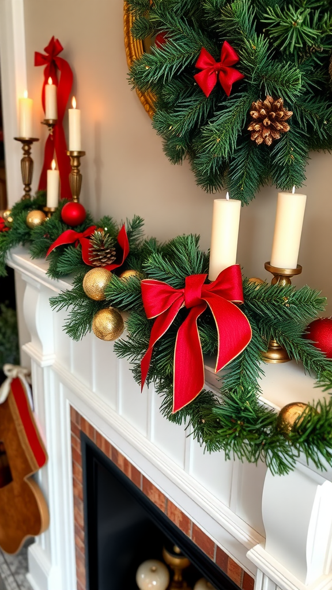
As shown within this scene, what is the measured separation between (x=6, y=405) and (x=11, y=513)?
0.38m

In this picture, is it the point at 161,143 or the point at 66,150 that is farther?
the point at 66,150

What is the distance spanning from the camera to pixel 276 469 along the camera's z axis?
62cm

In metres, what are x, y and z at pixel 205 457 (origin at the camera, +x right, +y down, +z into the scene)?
(0.07, 0.30, 0.81)

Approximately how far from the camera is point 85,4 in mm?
1139

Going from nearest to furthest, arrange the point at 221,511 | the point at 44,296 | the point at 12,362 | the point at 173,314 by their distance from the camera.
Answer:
1. the point at 173,314
2. the point at 221,511
3. the point at 44,296
4. the point at 12,362

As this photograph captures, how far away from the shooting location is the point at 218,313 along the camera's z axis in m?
0.56

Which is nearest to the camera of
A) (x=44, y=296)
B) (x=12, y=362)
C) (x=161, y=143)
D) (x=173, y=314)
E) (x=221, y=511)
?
(x=173, y=314)

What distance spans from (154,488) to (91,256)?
1.80 feet

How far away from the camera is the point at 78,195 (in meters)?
1.17

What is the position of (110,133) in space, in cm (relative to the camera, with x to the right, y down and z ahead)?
(-14, -41, 114)

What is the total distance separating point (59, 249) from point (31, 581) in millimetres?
1368

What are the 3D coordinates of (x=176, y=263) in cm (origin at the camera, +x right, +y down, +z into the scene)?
(2, -5, 70)

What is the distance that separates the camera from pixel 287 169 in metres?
0.65

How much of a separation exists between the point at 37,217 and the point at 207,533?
83cm

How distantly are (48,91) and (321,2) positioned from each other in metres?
0.89

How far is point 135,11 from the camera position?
2.46 ft

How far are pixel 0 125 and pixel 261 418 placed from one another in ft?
7.19

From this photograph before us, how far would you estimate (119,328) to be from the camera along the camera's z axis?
714 mm

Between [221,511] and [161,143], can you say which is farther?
[161,143]

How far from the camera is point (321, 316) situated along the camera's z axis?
0.73 meters

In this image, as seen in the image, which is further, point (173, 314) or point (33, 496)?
point (33, 496)

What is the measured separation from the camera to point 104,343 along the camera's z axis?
105 centimetres
